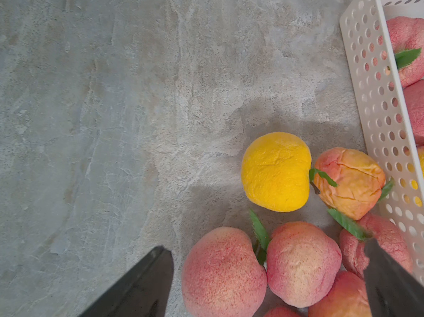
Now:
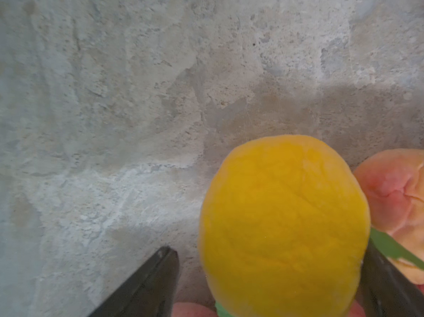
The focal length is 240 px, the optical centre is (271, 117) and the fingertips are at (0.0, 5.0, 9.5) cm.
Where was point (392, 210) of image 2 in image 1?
[332, 170]
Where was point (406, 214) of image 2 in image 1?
[338, 171]
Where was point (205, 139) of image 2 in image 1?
[244, 142]
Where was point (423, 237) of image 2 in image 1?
[347, 181]
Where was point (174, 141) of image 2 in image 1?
[229, 142]
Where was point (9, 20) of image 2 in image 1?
[166, 82]
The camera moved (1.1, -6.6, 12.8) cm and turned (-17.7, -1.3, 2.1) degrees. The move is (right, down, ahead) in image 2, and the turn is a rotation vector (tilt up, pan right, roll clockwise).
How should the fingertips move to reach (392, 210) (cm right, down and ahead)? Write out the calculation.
In image 1: (332, 170)
Lens distortion: small
With the camera's turn undone = (332, 170) rotated by (17.7, 1.3, -2.1) degrees = (337, 93)
Shift in y = 93 − 210 = -117 px
Pixels from centre = 93 − 117 = -24 px
Depth = (focal length × move down − pixels from centre × move ahead) ÷ shift = (240 × (-6.6) − (-24) × 12.8) ÷ (-117) = (-1584 − (-307.2)) ÷ (-117) = -1276.8 ÷ (-117) = 10.9 cm
Right of the camera ≈ 5.5 cm
Down from the camera ≈ 4.0 cm
From the fingertips = (right, down, depth) − fingertips = (5.5, 4.0, 10.9) − (0.0, 5.0, 9.5) = (5.5, -1.0, 1.4) cm
Is that point where the fingertips would close? no
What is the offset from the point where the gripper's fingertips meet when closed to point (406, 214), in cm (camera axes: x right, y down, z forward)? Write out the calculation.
In image 1: (338, 171)
Lens distortion: small
With the camera's turn undone = (338, 171) rotated by (17.7, 1.3, -2.1) degrees = (343, 93)
Shift in y = 93 − 214 = -121 px
Pixels from centre = 93 − 117 = -24 px
Depth = (focal length × move down − pixels from centre × move ahead) ÷ shift = (240 × (-6.6) − (-24) × 12.8) ÷ (-121) = (-1584 − (-307.2)) ÷ (-121) = -1276.8 ÷ (-121) = 10.6 cm
Right of the camera ≈ 6.1 cm
Down from the camera ≈ 4.0 cm
From the fingertips = (right, down, depth) − fingertips = (6.1, 4.0, 10.6) − (0.0, 5.0, 9.5) = (6.1, -1.0, 1.1) cm
Is that point where the fingertips would close? no
